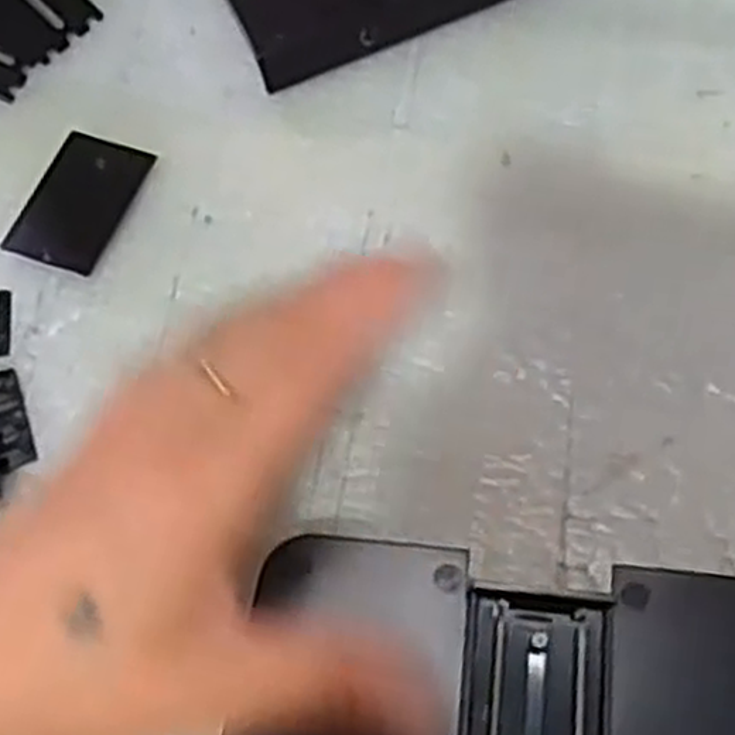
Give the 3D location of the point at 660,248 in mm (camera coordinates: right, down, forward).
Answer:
(102, -42, 385)

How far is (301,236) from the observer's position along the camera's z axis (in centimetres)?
39.6

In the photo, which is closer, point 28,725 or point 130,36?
point 28,725

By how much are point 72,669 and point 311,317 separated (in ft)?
0.331

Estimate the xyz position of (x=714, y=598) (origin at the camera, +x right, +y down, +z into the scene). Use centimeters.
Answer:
(9.7, 6.4, 31.1)

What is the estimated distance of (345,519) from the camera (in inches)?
13.67

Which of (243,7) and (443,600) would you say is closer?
(443,600)

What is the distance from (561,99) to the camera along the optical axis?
1.364 feet

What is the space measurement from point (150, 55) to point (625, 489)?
24.8 centimetres

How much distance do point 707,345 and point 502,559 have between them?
0.334 ft

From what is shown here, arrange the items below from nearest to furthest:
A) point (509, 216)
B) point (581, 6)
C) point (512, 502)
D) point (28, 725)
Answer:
1. point (28, 725)
2. point (512, 502)
3. point (509, 216)
4. point (581, 6)

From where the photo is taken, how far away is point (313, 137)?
41.5 cm

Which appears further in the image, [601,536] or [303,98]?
[303,98]

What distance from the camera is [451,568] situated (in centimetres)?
31.7

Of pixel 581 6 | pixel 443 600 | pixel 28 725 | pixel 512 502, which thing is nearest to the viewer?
pixel 28 725

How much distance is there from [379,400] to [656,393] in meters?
0.090

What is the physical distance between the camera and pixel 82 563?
0.247 meters

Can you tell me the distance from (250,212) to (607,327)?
0.436 feet

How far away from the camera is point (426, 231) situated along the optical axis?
0.395m

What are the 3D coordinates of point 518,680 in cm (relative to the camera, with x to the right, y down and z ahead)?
(4.1, 8.5, 30.1)

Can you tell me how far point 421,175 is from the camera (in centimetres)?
40.5

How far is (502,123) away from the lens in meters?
0.414

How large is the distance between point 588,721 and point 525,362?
120 mm
